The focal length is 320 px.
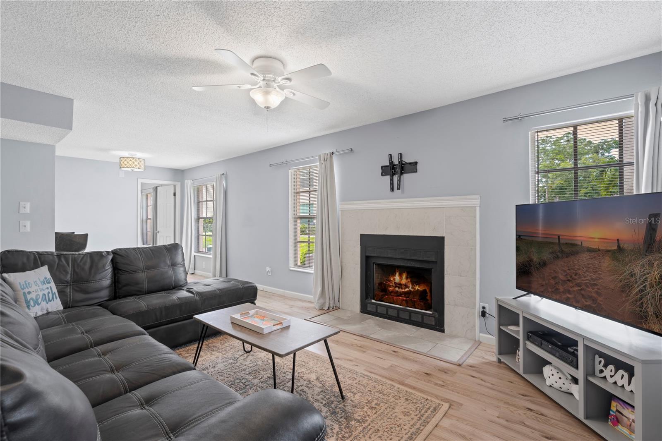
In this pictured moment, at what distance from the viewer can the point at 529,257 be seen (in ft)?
8.52

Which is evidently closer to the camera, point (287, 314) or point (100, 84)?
point (100, 84)

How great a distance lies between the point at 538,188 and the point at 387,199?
63.7 inches

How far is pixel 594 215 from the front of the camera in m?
2.02

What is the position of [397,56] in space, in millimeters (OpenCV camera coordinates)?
(521, -1282, 2455)

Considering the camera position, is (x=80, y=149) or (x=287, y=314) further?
(x=80, y=149)

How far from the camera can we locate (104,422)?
3.82 ft

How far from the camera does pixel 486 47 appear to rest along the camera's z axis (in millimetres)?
2348

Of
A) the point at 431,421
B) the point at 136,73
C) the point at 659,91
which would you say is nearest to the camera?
the point at 431,421

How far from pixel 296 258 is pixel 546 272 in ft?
11.6

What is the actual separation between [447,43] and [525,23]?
0.48 meters

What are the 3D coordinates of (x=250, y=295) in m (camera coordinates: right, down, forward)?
(-0.93, 0.87, 3.67)

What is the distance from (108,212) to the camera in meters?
6.38

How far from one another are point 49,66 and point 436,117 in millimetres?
3650

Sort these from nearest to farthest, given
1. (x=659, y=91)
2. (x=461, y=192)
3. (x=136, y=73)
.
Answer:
(x=659, y=91), (x=136, y=73), (x=461, y=192)

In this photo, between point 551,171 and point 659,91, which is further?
point 551,171

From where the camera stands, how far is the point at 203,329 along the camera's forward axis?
2598 mm

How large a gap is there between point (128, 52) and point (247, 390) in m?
2.66

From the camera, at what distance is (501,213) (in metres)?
3.11

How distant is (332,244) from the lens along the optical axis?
14.5 ft

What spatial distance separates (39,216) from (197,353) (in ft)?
9.32

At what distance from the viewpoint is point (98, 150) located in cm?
552

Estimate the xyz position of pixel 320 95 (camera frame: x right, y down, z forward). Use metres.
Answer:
(-0.10, -1.29, 3.25)
